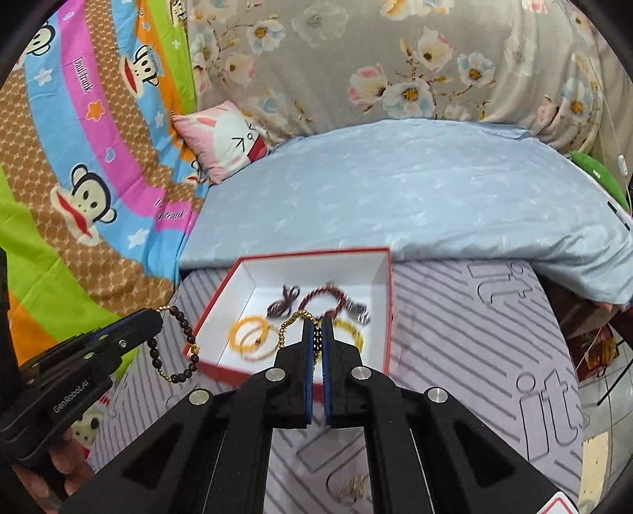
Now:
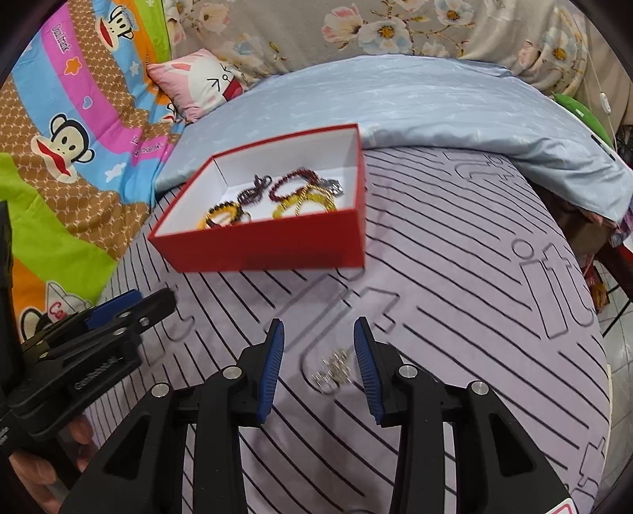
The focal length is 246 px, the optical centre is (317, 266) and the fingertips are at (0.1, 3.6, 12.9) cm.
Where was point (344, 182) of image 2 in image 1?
[371, 307]
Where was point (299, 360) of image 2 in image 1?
[325, 480]
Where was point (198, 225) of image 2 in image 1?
[228, 338]
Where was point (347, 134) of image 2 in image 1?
[378, 256]
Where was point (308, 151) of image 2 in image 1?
[339, 267]
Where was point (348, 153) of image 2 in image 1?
[377, 272]
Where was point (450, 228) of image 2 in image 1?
[465, 368]
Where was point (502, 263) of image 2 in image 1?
[503, 401]
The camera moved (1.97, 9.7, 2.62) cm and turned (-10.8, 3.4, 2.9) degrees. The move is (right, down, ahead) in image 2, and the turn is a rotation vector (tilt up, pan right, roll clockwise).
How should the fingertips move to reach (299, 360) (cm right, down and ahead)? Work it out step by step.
Match in image 1: (325, 480)
Lens distortion: too large to triangulate
Estimated depth ≈ 17.8 cm
Right of the camera ≈ -1.4 cm
Down from the camera ≈ 7.2 cm
Offset = (right, down, depth) − fingertips = (-1.4, 7.2, 17.8) − (0.1, 3.6, 12.9) = (-1.5, 3.6, 4.9) cm
Between the fingers? no
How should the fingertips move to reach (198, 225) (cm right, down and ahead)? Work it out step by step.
Match in image 1: (228, 338)
Lens distortion: too large to triangulate
Estimated depth ≈ 31.1 cm
Right of the camera ≈ -16.7 cm
Down from the camera ≈ -5.6 cm
Offset = (right, down, depth) − fingertips = (-16.7, -5.6, 31.1) − (0.1, 3.6, 12.9) = (-16.8, -9.2, 18.2) cm
Between the fingers? no
